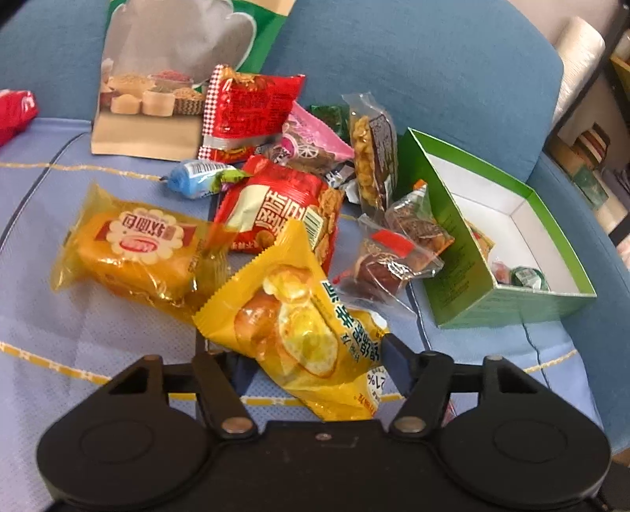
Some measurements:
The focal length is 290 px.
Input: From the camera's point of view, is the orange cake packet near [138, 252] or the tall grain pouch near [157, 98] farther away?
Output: the tall grain pouch
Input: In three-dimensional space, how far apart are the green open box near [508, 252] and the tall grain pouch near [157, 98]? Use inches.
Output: around 17.4 in
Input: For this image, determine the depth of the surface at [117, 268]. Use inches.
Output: around 4.5 in
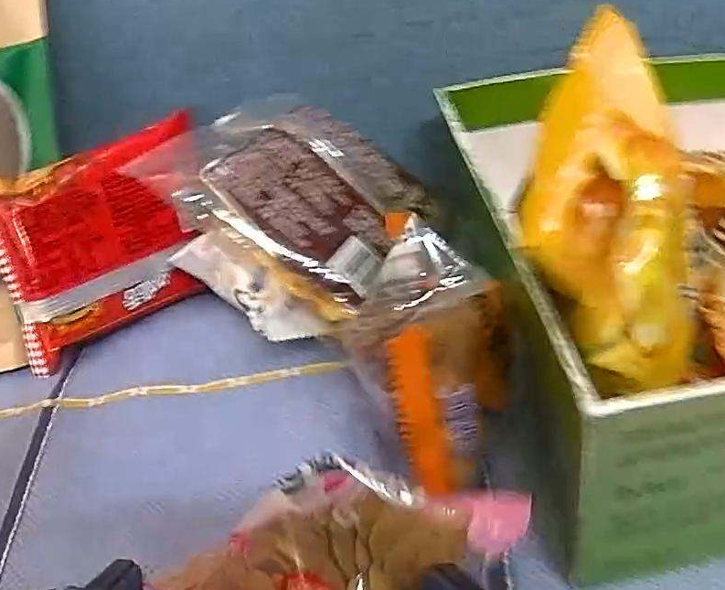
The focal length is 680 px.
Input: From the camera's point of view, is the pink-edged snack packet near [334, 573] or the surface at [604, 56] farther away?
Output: the surface at [604, 56]
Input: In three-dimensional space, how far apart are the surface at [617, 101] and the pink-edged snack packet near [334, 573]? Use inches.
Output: around 5.0 in
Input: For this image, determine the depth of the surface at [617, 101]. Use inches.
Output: around 6.1 in
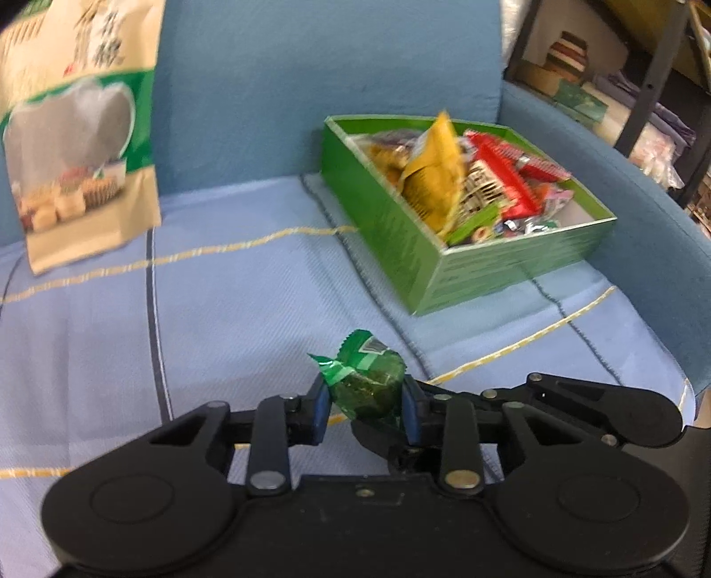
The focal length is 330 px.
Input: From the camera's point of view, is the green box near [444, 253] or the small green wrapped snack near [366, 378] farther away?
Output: the green box
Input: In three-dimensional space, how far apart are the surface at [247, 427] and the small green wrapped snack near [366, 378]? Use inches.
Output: around 2.4 in
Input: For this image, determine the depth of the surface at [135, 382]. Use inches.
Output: around 6.5 in
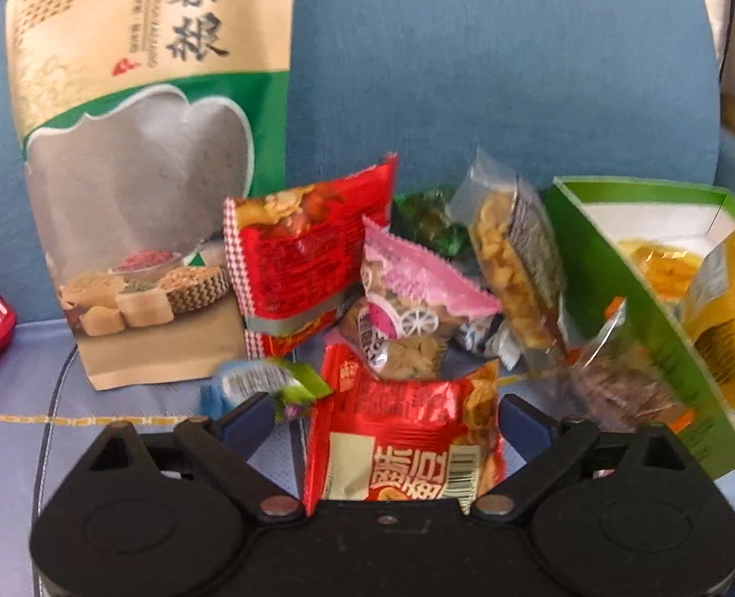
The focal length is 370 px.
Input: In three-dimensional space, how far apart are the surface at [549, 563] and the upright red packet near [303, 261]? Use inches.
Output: around 5.9 in
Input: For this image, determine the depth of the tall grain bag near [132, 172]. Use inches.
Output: around 5.1 in
